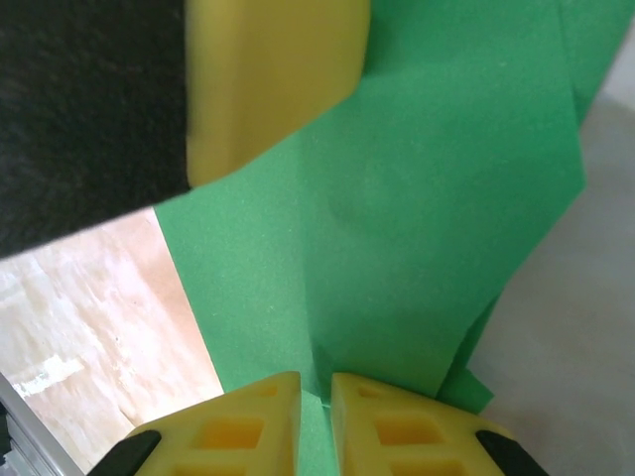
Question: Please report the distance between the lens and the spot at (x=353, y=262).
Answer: 3.1 inches

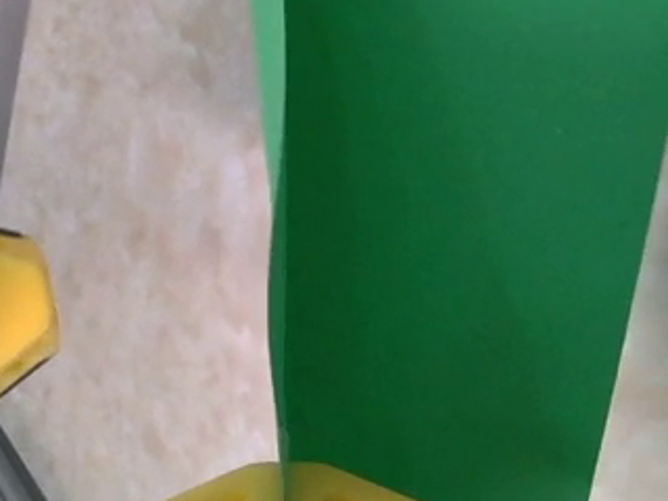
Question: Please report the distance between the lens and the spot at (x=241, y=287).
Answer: 14.2 inches

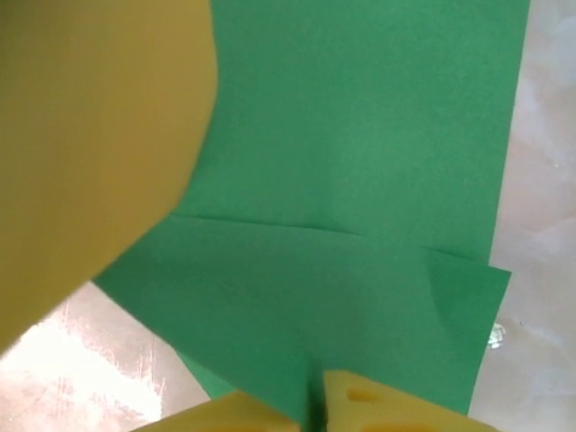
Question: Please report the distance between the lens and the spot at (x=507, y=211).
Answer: 4.0 inches

